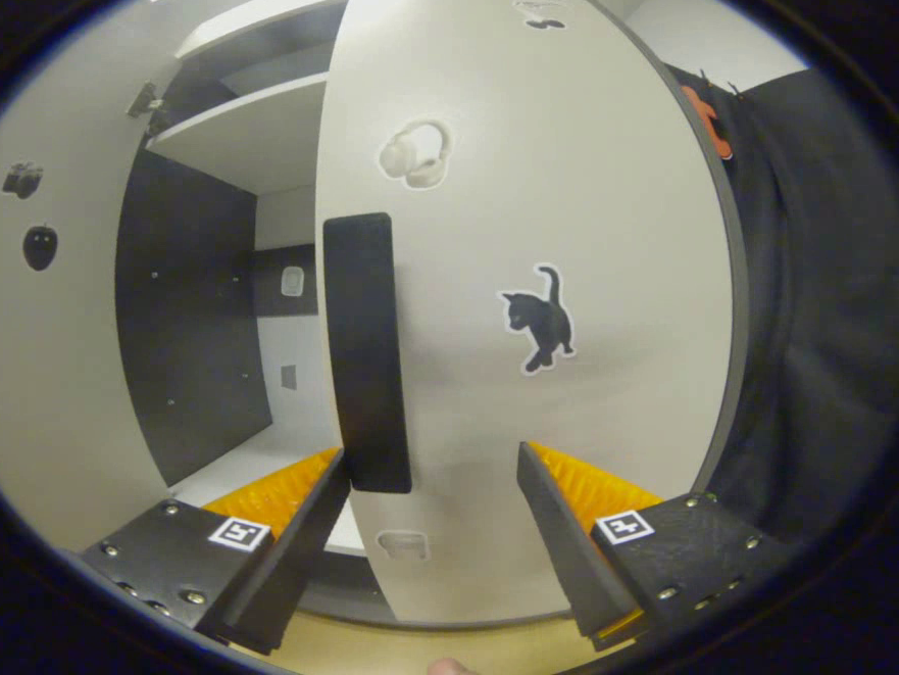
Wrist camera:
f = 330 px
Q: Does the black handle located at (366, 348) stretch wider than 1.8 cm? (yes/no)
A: Yes
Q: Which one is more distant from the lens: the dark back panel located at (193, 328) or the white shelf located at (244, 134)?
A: The dark back panel
